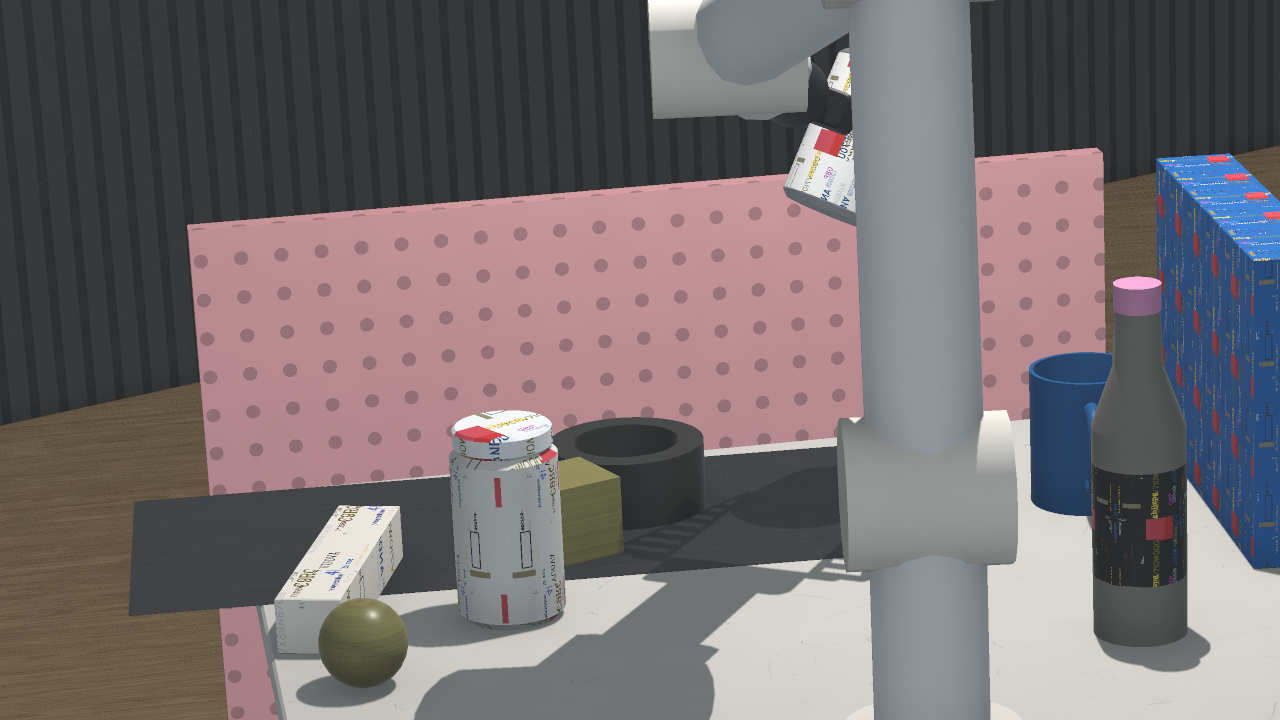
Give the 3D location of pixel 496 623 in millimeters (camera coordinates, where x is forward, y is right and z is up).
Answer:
(2504, -94, -172)

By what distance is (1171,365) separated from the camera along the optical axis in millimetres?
2768

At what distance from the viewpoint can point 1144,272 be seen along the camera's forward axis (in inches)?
254.19

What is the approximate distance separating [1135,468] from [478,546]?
42.9 cm

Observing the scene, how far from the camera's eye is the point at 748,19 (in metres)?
2.258

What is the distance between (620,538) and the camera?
264.3 centimetres

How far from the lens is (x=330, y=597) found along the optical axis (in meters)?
2.474

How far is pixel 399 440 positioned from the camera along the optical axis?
317.4cm

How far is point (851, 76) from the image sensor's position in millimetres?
2141

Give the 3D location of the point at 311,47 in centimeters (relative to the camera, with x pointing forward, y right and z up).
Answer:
(607.6, -52.1, 49.5)

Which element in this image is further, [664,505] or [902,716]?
[664,505]

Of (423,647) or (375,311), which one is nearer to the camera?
(423,647)

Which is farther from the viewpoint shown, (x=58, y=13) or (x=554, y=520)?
(x=58, y=13)

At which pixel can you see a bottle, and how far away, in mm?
(1139,483), 2397 mm

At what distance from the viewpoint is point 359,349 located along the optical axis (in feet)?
10.326

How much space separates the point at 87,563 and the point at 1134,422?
10.136 ft

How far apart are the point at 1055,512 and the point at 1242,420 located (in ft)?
0.595

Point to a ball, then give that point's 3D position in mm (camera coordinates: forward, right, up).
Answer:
(363, 642), at (2392, -172, -176)
